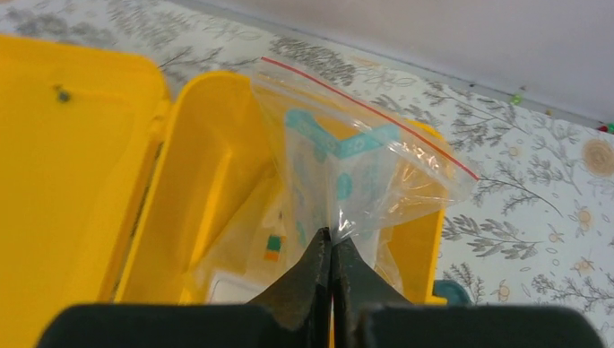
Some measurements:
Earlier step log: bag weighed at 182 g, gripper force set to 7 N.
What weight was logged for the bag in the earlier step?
182 g
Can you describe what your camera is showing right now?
Your black gripper is holding a clear plastic bag with a red strip along its top over an open yellow container, on a surface with a grey leafy floral pattern.
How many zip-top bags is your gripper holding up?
You are holding up one zip-top bag.
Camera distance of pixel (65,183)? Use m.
0.235
